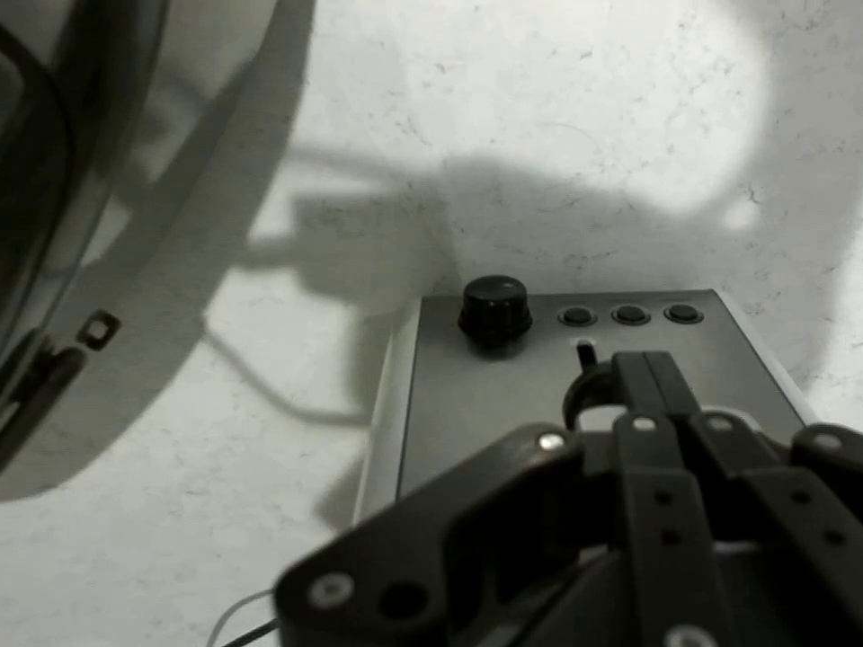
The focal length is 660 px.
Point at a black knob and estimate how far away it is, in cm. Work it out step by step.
Position in the image: (497, 313)
Edge pixels: (458, 318), (527, 304)
Size in the image = √((527 − 458)² + (318 − 304)²) = 70 px
Real size ≈ 2.7 cm
Distance = focal length × real size / size in the image = 660 × 2.7 / 70 = 25.5 cm
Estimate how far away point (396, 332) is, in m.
0.263
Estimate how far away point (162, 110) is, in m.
0.149
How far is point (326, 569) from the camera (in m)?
0.089
